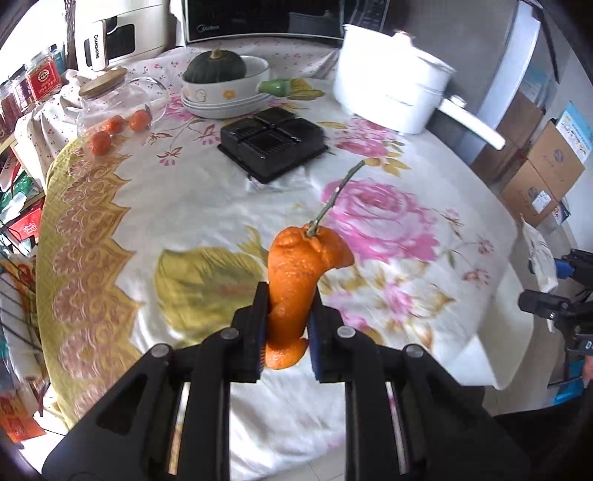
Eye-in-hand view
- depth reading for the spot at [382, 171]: 30.0 cm
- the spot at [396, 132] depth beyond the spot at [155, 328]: 21.8 cm
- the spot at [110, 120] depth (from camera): 27.9 cm
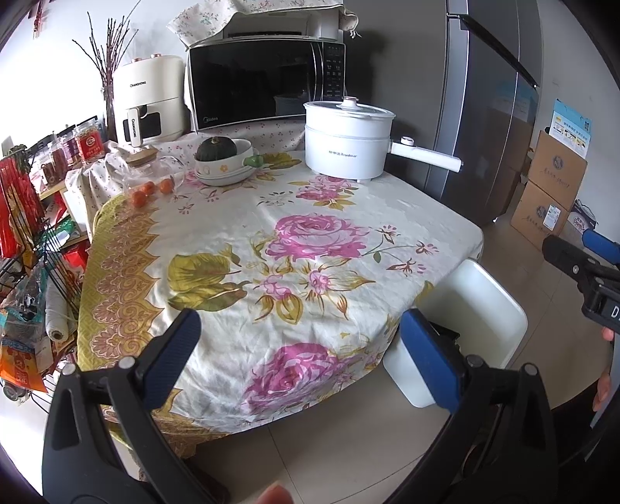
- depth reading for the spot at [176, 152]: 58.6 cm
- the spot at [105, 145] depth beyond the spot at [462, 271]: 11.4 cm
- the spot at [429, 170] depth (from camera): 61.8 cm
